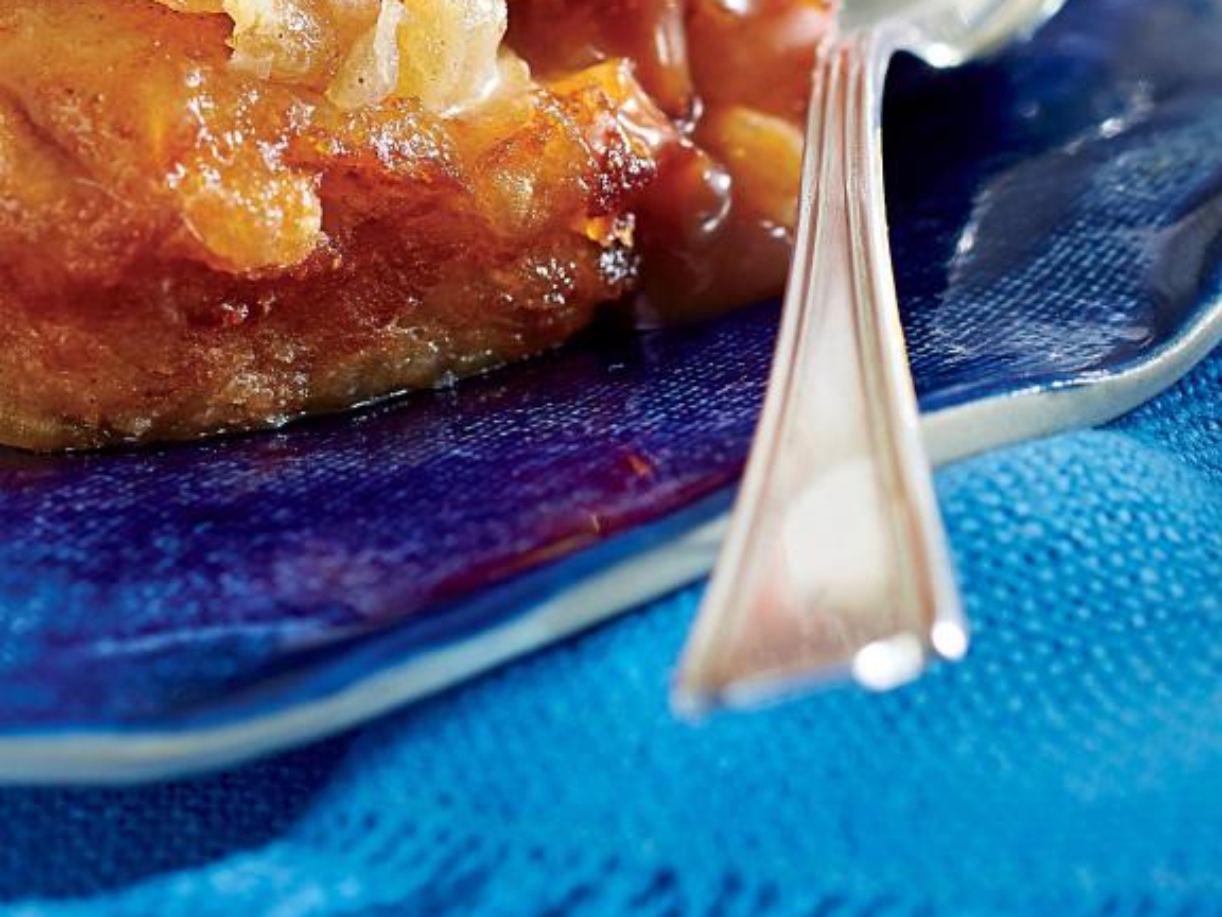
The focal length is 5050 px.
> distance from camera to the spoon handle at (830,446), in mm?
385 mm
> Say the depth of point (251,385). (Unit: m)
0.422 m
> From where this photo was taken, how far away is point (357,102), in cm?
42.7 cm
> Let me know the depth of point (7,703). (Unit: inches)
14.4 in
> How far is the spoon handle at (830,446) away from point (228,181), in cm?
6.0 cm
